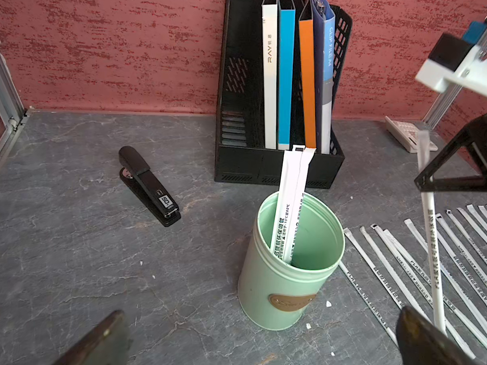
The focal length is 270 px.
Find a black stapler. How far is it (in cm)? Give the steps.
Pixel: (138, 178)
Endpoints: (119, 151), (173, 223)
Apparent span = √((173 - 119)² + (223 - 151)²) = 90 px
Physical span ≈ 14.8 cm
Depth = focal length × physical span / apparent span = 270 × 14.8 / 90 = 44.4 cm
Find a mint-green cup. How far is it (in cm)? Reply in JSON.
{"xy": [277, 286], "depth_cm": 30.4}
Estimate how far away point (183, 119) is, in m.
0.662
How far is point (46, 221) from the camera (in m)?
0.418
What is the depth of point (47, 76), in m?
0.575
